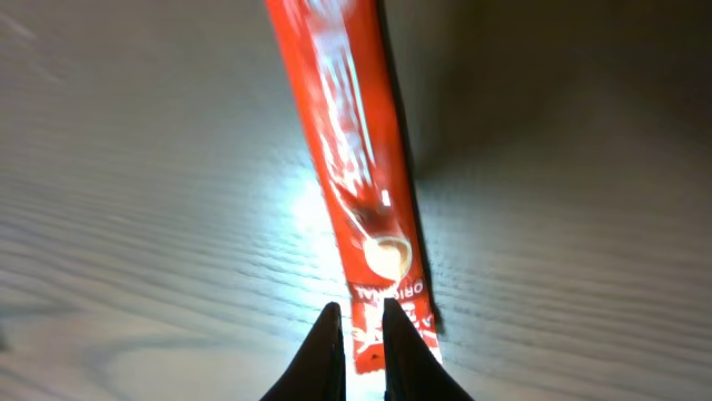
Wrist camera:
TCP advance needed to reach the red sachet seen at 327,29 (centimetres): 4.0
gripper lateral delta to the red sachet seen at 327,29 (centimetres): 0.7 to the left
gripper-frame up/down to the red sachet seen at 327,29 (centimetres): 7.2 up
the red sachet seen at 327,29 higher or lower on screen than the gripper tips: higher
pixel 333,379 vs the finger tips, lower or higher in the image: lower
